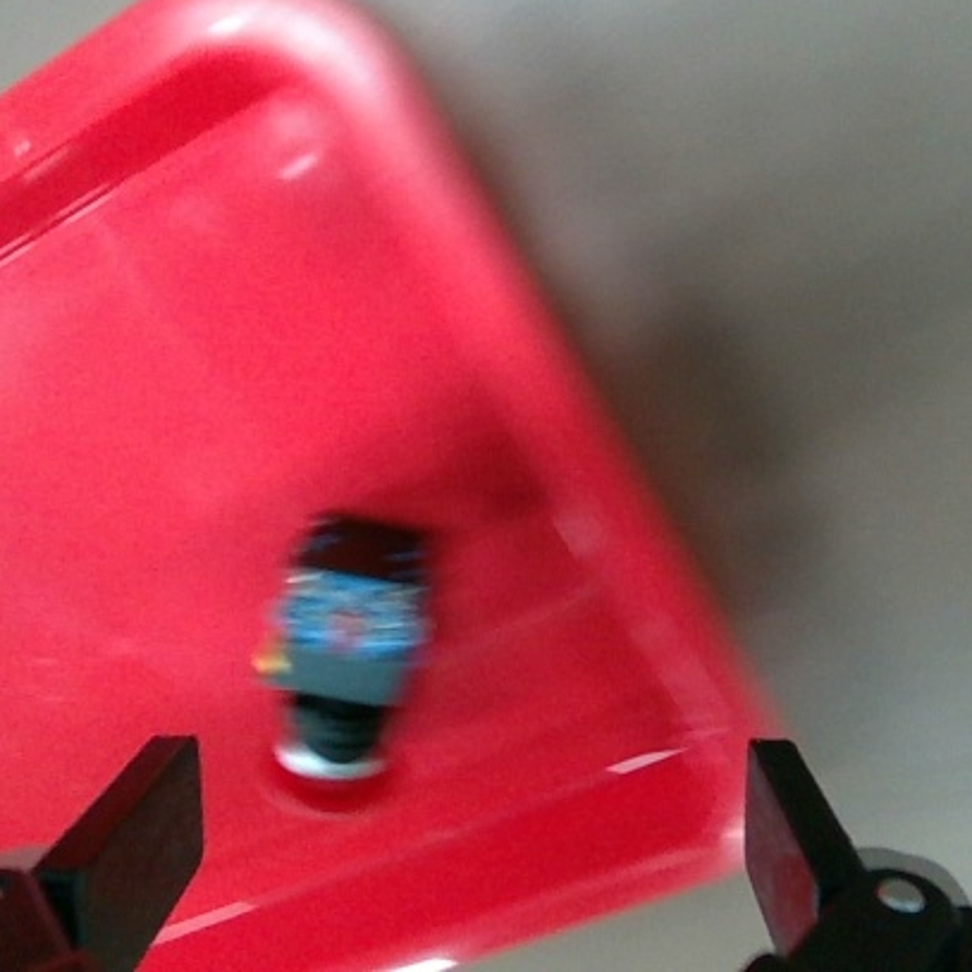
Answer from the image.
- the red tray at (201, 297) depth from viewpoint: 0.229 metres.
- hand lateral shift for the red tray at (201, 297): Left 0.072 metres.
- the red tray at (201, 297) vertical offset from gripper line, end-effector frame: Up 0.084 metres.
